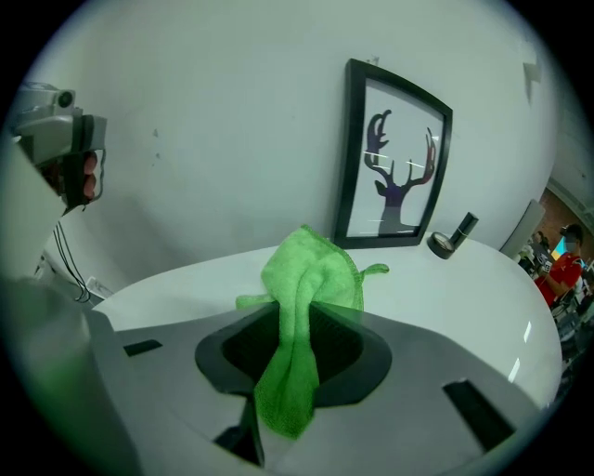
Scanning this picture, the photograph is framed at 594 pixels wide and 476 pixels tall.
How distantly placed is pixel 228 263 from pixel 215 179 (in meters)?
0.10

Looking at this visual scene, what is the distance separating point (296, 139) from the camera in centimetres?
13.3

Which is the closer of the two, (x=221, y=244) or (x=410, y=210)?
(x=410, y=210)

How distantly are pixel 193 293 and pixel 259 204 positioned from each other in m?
0.13

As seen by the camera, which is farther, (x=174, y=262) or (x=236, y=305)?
(x=174, y=262)

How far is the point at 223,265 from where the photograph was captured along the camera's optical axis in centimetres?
15.2

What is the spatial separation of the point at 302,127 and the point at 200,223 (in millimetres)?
183

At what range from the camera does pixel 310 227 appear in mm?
206

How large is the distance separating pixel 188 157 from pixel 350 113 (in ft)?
0.60

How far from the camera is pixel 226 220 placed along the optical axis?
0.602 ft

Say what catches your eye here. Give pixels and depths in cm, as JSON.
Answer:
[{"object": "bright green cloth", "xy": [312, 270], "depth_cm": 11.9}]

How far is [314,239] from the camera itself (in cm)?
13.5

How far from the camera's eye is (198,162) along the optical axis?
135 mm

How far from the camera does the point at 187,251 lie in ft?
0.66

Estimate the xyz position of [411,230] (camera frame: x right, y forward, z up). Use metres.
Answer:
(0.169, 0.173, 0.010)

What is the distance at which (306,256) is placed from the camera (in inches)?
4.98

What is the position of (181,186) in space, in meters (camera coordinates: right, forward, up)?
(-0.152, 0.146, 0.066)

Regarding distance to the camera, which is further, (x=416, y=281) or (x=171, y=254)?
(x=171, y=254)
